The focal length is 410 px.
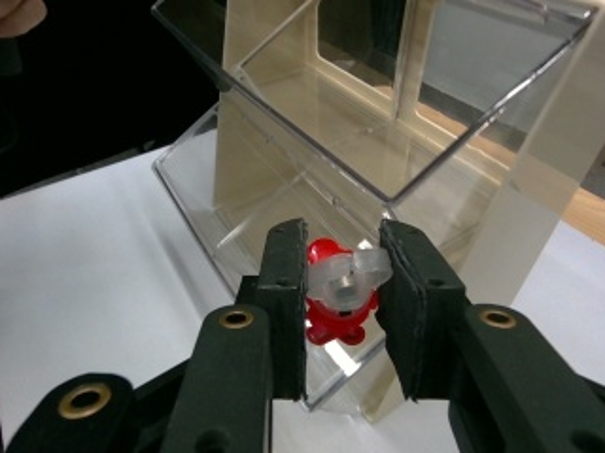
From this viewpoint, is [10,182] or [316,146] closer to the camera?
[316,146]

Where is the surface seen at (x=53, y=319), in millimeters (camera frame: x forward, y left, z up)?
(350, 211, -80)

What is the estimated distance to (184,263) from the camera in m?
0.39

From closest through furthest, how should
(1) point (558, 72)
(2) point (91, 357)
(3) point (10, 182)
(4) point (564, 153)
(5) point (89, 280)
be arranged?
(1) point (558, 72) < (4) point (564, 153) < (2) point (91, 357) < (5) point (89, 280) < (3) point (10, 182)

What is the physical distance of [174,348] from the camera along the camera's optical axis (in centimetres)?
32.6

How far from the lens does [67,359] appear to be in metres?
0.32

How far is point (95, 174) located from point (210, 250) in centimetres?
28.3

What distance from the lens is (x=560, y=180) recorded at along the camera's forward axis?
0.650 feet

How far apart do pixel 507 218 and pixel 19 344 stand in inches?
14.51

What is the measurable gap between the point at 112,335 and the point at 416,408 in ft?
0.80

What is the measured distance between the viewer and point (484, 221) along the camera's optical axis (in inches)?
6.97

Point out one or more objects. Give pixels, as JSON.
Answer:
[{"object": "small red-and-clear toy", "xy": [339, 291]}]

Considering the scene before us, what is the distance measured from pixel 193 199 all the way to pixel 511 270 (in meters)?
0.26

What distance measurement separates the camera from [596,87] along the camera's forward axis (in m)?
0.16

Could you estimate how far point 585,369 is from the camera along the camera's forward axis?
303mm

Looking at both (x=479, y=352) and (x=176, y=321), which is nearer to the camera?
(x=479, y=352)

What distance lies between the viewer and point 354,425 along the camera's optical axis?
11.00 inches

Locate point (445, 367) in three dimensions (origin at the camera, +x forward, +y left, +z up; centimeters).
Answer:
(7.6, -2.7, -2.6)
